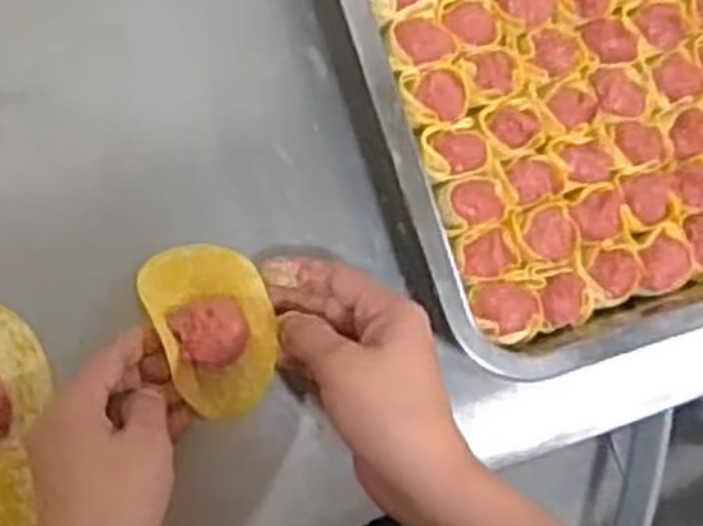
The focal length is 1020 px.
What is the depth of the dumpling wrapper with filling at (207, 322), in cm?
50.1
